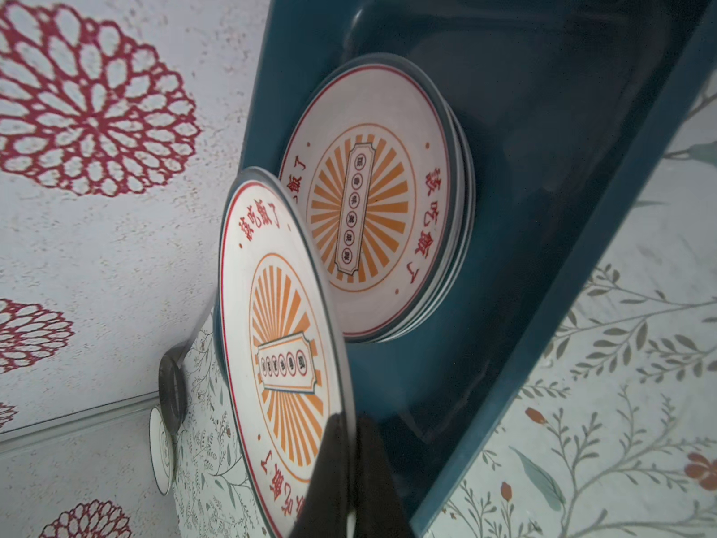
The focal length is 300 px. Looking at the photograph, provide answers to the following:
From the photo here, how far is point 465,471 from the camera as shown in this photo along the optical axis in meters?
0.126

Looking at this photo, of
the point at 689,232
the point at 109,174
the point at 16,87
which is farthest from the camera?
the point at 109,174

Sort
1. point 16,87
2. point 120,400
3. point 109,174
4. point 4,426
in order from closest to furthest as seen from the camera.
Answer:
point 16,87, point 109,174, point 4,426, point 120,400

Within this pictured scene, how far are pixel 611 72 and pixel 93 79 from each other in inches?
13.91

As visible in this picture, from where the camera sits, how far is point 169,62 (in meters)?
0.251

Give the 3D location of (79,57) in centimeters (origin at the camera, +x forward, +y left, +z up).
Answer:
(22.3, 21.5, 15.2)

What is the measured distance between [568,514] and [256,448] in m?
0.176

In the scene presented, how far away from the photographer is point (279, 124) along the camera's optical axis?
0.253 meters

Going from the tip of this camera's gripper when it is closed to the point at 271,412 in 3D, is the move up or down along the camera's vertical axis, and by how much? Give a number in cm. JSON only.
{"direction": "down", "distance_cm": 2.7}

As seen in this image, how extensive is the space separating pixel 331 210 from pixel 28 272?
0.391 metres

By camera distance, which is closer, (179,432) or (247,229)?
(247,229)

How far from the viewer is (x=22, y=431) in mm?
621

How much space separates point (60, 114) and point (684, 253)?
425mm

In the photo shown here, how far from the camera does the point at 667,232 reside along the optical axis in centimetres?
13.5

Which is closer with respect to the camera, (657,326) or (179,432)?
(657,326)

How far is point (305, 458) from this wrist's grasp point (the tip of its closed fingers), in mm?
61

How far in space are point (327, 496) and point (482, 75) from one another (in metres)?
0.211

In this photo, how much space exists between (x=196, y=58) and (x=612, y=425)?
0.378m

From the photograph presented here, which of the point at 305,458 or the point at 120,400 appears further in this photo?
the point at 120,400

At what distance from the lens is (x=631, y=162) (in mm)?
88

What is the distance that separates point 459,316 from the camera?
0.199 metres

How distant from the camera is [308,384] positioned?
0.134 meters

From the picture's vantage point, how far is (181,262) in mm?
454

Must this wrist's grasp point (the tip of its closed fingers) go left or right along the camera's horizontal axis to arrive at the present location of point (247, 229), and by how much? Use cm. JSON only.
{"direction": "left", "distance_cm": 5.8}

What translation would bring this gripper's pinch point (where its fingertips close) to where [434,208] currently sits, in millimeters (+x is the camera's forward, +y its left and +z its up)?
(71, -45, 80)

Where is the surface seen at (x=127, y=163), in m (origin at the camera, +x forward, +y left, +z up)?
(0.303, 0.239, 0.102)

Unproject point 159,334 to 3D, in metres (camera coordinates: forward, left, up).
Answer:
(0.584, 0.390, -0.120)
